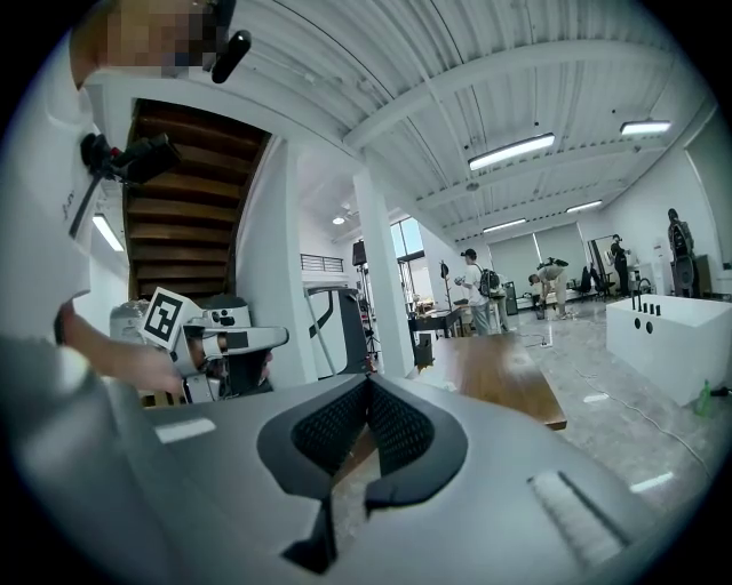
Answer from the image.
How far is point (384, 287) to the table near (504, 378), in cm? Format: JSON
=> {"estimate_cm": 119.1}
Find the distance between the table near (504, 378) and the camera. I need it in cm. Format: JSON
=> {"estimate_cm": 52.7}
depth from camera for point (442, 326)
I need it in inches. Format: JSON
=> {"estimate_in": 70.4}
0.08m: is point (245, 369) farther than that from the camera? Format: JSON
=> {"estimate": true}
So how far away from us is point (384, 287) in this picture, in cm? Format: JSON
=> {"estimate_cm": 159.2}
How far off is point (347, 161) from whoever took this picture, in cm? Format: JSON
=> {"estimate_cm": 157.3}
